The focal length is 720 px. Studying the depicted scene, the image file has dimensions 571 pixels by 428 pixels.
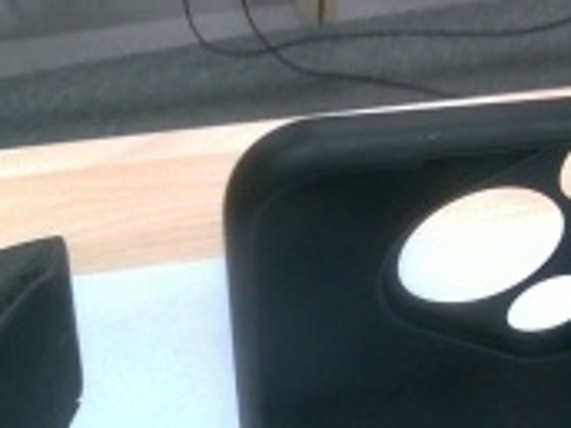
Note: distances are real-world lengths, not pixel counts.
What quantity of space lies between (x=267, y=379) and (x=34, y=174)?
0.843ft

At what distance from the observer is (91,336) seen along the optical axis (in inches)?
10.59

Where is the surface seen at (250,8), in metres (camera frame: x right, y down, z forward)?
(-0.075, -0.461, 1.626)

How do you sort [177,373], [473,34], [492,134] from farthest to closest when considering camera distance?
[473,34] > [177,373] > [492,134]

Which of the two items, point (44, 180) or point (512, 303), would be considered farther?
point (44, 180)

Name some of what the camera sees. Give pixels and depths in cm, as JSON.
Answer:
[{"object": "black phone case", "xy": [486, 359], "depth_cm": 13.4}]

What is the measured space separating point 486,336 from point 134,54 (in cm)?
147.9

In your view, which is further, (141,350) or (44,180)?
(44,180)

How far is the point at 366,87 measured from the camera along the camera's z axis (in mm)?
1468

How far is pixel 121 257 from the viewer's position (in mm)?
319

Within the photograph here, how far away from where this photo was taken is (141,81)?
4.820ft

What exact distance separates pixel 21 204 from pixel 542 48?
145.0cm

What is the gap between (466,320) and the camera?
12.9cm

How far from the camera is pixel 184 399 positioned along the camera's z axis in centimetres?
25.2

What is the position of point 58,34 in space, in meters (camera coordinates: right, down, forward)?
(-0.481, -0.381, 1.565)

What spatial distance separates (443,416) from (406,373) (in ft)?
0.064

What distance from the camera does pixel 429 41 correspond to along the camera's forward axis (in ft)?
5.133

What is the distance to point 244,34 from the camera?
5.150ft
